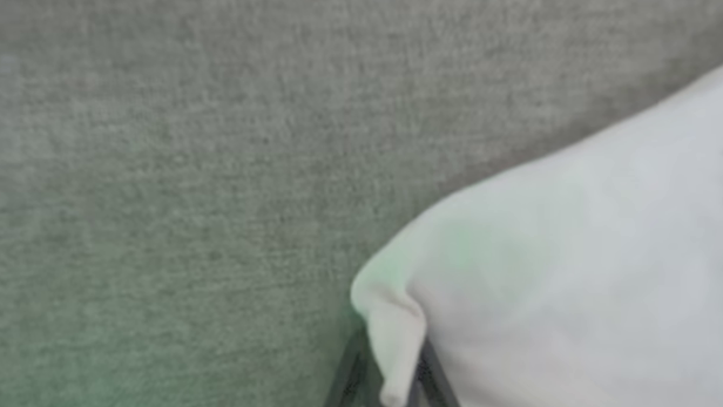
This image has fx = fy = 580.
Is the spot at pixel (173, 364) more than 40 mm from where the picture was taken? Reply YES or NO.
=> YES.
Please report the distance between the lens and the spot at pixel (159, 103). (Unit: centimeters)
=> Around 8.8 cm.
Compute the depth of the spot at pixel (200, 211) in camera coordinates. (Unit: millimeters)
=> Close to 87 mm.
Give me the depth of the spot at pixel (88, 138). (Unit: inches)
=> I'd estimate 3.4 in.
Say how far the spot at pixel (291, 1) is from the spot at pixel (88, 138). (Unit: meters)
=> Estimated: 0.036 m.
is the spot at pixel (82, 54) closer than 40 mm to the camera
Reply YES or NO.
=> NO.
